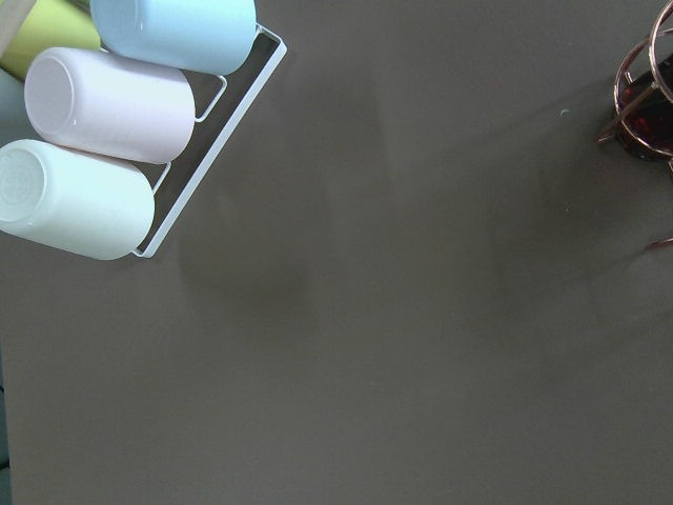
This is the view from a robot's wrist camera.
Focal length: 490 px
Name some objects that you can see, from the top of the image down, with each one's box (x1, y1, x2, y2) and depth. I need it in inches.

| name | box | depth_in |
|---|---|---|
| light blue cup | [90, 0, 257, 75] | 12.8 |
| yellow-green cup | [0, 0, 101, 80] | 13.6 |
| white metal cup rack | [134, 24, 287, 258] | 17.0 |
| white cup | [24, 47, 195, 163] | 11.6 |
| dark red glass | [615, 55, 673, 160] | 12.4 |
| white cup | [0, 140, 155, 260] | 12.2 |

